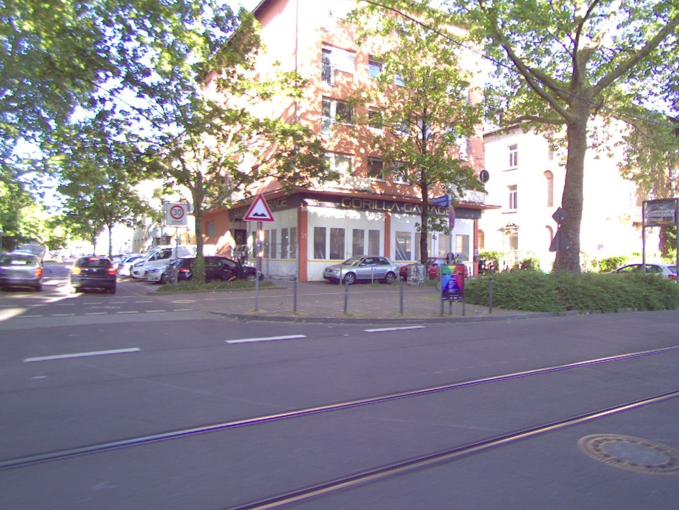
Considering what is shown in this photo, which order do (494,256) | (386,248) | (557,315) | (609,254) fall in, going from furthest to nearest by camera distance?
(494,256), (609,254), (386,248), (557,315)

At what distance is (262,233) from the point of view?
95.5ft

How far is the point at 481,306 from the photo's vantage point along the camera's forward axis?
1297cm

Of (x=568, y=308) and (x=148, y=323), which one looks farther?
(x=568, y=308)

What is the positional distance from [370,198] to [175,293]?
1318 centimetres

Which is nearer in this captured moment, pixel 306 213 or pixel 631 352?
pixel 631 352

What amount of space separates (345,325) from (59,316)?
654 centimetres

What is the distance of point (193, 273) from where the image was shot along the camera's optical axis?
18.9 meters

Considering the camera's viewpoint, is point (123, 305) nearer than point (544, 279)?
Yes

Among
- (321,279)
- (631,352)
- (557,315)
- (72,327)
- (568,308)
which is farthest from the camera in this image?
(321,279)

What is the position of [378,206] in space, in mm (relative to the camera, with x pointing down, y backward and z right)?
(-2716, -26772, 2287)

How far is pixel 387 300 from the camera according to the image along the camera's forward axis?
1435cm

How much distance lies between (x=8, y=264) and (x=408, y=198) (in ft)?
65.0

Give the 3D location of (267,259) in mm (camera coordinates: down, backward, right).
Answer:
(228, -27892, -4338)

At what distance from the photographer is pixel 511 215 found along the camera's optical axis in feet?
137

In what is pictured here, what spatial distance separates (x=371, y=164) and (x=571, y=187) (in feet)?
42.4

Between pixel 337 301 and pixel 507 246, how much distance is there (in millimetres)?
28537

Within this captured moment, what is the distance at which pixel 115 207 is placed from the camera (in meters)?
40.3

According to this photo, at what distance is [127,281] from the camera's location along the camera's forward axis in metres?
23.3

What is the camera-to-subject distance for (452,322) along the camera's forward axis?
34.7 feet

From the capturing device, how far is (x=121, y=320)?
34.5ft

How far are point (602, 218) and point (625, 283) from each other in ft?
87.2

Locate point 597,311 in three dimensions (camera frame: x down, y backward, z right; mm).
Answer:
(1529, -13106, 7312)
